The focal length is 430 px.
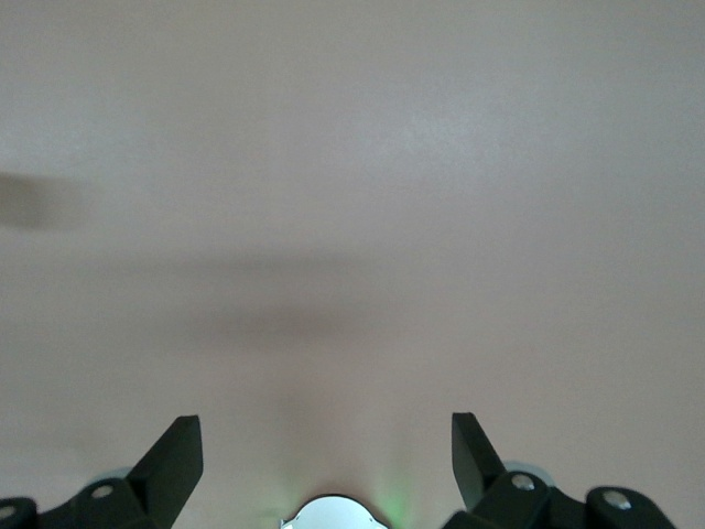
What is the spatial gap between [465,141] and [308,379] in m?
0.43

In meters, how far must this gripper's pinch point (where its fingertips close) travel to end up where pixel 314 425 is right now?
0.58

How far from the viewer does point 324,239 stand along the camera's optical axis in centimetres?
64.1

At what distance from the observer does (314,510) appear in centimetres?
70.4

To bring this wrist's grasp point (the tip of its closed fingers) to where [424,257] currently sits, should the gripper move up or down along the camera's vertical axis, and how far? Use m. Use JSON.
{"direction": "up", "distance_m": 0.073}

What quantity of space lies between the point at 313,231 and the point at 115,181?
30.9cm

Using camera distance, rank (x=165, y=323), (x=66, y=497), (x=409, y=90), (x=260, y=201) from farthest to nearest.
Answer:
(x=66, y=497), (x=165, y=323), (x=260, y=201), (x=409, y=90)

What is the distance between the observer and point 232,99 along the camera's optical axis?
608mm

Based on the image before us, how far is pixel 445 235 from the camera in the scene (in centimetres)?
63.2

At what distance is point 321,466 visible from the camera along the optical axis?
2.350 ft

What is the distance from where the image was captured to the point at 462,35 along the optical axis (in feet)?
1.90

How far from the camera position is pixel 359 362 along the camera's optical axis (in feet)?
2.22

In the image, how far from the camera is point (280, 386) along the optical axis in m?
0.69

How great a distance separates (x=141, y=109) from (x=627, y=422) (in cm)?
88.9

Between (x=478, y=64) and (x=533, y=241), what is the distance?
26.3cm

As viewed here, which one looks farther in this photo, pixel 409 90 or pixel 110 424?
pixel 110 424

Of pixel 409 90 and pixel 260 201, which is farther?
pixel 260 201

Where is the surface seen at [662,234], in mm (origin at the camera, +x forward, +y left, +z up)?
(617, -449, 47)

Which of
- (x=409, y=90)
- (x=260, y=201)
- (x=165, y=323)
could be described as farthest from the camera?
(x=165, y=323)

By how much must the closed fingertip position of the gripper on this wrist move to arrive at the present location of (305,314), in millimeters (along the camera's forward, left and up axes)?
(502, 66, -16)

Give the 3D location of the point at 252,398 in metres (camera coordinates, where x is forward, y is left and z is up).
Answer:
(0.697, 0.168, -0.217)

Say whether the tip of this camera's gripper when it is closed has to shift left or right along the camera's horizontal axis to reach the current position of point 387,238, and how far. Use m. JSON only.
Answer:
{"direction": "right", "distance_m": 0.058}

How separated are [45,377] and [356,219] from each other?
1.917 feet

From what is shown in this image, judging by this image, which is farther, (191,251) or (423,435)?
(423,435)

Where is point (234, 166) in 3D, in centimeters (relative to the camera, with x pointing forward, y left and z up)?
(62.7, 17.8, 14.6)

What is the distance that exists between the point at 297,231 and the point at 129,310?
0.30 meters

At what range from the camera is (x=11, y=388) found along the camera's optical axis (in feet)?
2.34
